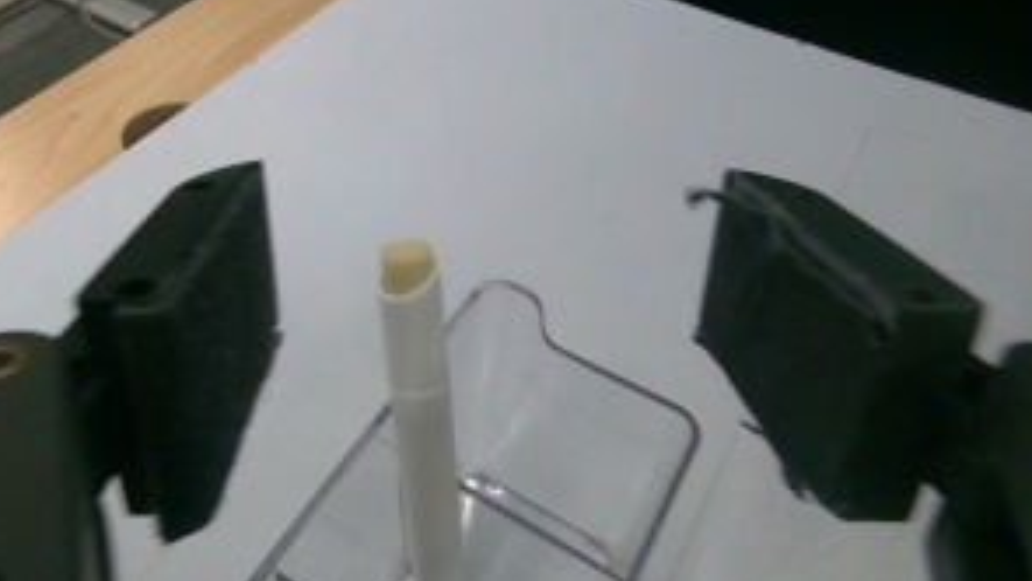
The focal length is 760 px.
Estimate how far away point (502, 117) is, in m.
0.392
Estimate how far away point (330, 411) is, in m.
0.279
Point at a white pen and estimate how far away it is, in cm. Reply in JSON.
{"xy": [425, 453], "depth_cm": 16.0}
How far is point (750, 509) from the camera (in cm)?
25.8
